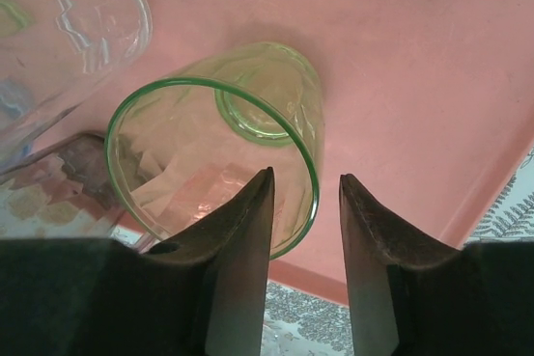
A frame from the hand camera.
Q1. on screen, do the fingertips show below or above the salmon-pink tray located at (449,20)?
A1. Below.

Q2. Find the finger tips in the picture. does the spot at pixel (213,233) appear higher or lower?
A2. Lower.

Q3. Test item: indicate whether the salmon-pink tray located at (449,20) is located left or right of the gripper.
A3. Right.

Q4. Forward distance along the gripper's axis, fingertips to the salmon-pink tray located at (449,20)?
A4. 0.080 meters.

